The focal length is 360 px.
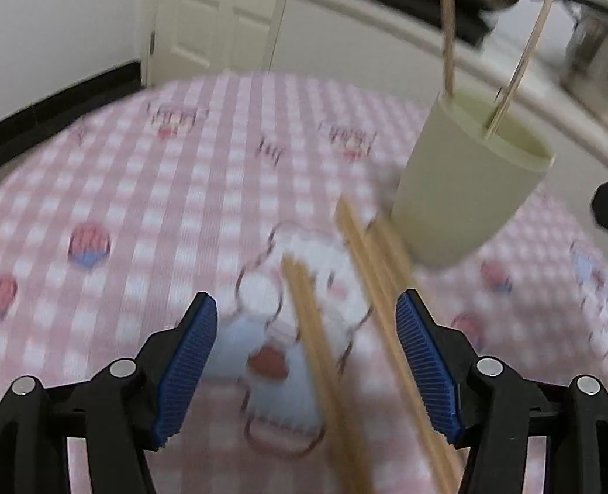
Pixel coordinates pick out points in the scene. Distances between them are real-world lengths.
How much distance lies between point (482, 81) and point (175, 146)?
0.423m

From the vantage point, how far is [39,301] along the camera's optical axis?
0.149 m

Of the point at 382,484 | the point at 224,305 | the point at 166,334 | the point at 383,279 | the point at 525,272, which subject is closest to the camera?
the point at 166,334

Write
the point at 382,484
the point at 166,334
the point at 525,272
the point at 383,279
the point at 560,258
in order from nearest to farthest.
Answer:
the point at 166,334 < the point at 382,484 < the point at 383,279 < the point at 525,272 < the point at 560,258

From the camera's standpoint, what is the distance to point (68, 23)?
97.5 cm

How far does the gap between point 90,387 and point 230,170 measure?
0.196m

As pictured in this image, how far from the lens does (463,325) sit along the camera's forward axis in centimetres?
20.7

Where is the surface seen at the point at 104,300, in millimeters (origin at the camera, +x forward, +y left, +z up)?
(162, 100, -30)

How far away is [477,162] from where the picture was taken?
0.157 meters

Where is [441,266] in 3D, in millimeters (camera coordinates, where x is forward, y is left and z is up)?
(224, -89, -14)

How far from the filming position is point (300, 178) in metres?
0.256

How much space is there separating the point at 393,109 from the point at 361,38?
19.9 centimetres

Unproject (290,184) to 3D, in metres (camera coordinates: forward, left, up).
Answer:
(0.251, 0.009, 0.044)

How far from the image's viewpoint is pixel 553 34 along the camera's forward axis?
0.628 meters

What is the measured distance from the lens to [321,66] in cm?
54.0

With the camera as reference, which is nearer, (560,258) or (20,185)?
(20,185)

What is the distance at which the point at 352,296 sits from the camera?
20.4 centimetres

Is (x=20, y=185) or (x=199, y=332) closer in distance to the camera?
(x=199, y=332)

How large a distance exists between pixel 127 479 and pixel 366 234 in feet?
0.671

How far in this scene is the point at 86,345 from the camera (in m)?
0.146

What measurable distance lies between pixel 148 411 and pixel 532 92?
0.547 meters

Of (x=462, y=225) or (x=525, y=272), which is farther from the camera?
(x=525, y=272)

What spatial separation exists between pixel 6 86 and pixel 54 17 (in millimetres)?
318
